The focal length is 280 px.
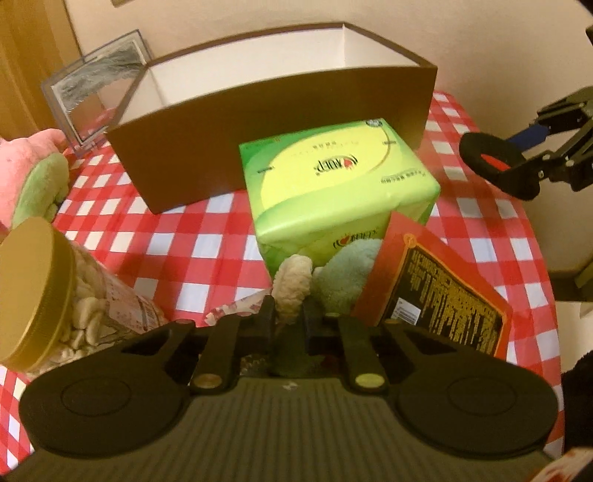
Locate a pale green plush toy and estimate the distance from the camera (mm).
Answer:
(344, 274), 156 mm

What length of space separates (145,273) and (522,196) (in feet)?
1.145

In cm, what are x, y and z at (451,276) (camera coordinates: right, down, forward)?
(10.9, 2.8, 16.3)

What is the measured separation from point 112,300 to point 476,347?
0.244 meters

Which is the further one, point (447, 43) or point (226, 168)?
point (447, 43)

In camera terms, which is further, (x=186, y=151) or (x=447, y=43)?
(x=447, y=43)

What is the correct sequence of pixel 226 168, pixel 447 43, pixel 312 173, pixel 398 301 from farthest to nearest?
pixel 447 43
pixel 226 168
pixel 312 173
pixel 398 301

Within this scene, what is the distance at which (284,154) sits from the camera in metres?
0.199

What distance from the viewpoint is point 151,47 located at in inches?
16.57

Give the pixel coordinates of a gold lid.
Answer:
(37,289)

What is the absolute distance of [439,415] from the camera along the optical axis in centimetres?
4.2

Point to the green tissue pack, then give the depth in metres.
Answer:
(333,185), 0.176 metres

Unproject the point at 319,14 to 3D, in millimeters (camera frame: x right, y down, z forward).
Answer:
(51, -377, 360)

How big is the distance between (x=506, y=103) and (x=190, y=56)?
617mm

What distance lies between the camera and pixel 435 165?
29.9cm

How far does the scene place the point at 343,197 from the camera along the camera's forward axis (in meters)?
0.171

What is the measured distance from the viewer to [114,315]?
0.137m

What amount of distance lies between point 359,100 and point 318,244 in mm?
158

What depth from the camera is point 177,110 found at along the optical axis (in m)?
0.205

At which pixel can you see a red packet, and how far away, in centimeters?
[437,293], 15.5 centimeters

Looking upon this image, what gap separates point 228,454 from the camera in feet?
0.120

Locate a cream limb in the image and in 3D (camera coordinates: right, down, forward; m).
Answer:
(293,286), at (0.002, 0.025, 0.132)
